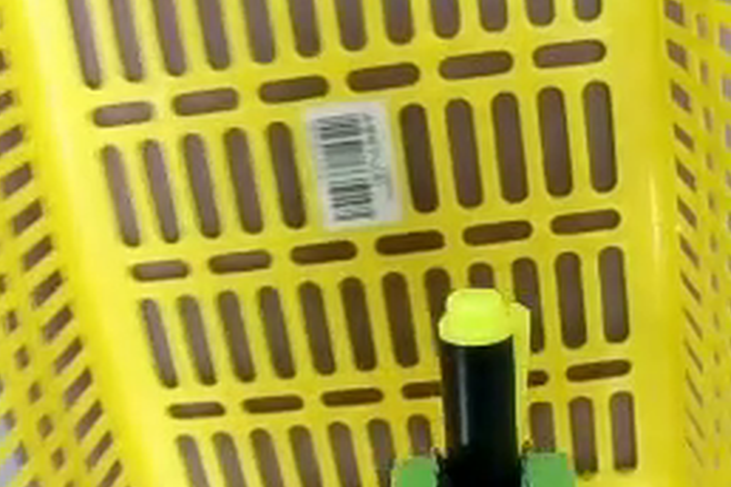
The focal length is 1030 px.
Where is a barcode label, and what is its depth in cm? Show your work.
Pixel: (349, 134)
Edges: (344, 107), (363, 224)
Size in pixels = sqrt((363 - 344)^2 + (224 - 107)^2) = 119 px
Physical size ≈ 3.7 cm
Distance from the camera = focal length * physical size / size in pixels = 1030 * 3.7 / 119 = 32.0 cm
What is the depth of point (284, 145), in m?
0.31
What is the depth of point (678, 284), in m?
0.32
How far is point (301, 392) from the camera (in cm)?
34.1
